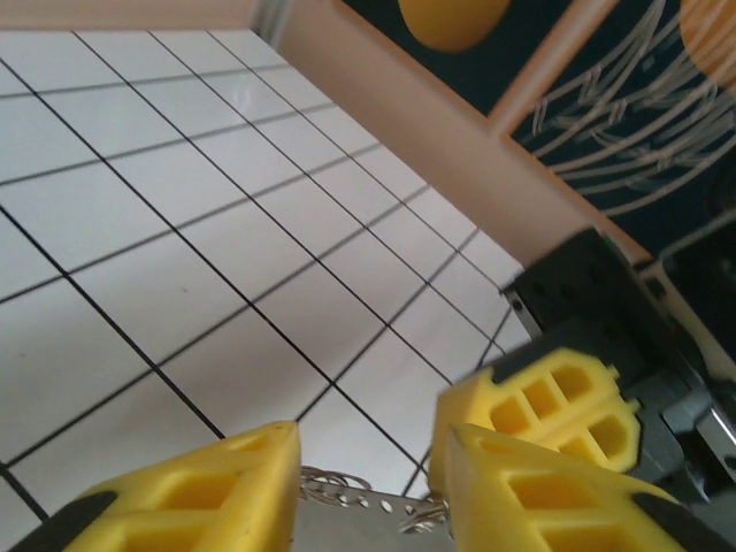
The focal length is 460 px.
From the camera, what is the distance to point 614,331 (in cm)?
14.9

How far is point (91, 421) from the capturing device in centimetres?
28.6

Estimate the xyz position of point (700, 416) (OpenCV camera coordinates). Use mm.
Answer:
(103, 43, 138)

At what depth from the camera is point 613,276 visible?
6.02 inches

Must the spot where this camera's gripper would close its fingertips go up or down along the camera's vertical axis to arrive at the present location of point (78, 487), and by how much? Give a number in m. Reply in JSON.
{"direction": "down", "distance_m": 0.087}

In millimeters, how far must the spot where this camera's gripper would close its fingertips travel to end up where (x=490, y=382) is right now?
59

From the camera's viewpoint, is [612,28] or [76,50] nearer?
[76,50]

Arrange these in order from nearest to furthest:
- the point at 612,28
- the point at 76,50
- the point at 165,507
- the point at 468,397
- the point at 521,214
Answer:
the point at 165,507
the point at 468,397
the point at 76,50
the point at 612,28
the point at 521,214

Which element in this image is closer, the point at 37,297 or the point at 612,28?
the point at 37,297

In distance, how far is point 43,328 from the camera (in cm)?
30.7

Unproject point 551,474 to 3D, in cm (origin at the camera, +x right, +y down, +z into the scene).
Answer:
(2.9, 3.1, 7.1)

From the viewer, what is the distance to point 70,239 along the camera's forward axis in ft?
1.175

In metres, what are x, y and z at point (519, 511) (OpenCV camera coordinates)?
(0.020, 0.031, 0.060)

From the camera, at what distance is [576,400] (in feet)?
0.453

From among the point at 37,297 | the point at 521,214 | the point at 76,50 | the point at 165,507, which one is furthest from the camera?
the point at 521,214

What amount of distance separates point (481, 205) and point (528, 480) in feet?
2.284

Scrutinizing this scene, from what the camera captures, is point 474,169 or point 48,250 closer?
point 48,250

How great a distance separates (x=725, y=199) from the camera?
7.20 inches

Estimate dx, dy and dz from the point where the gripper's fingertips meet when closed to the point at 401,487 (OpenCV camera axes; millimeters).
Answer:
(27, 131, 265)

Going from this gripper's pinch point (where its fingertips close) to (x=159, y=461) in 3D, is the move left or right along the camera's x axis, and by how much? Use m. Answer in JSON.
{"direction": "left", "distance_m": 0.137}

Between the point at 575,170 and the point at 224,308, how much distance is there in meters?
0.526

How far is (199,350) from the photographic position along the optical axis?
1.154 feet

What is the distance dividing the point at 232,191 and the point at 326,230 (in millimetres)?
108

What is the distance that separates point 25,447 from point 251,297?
7.55 inches

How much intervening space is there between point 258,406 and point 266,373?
3.0 cm

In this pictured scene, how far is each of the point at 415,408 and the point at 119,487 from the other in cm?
36.8

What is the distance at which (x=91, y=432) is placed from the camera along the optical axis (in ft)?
0.927
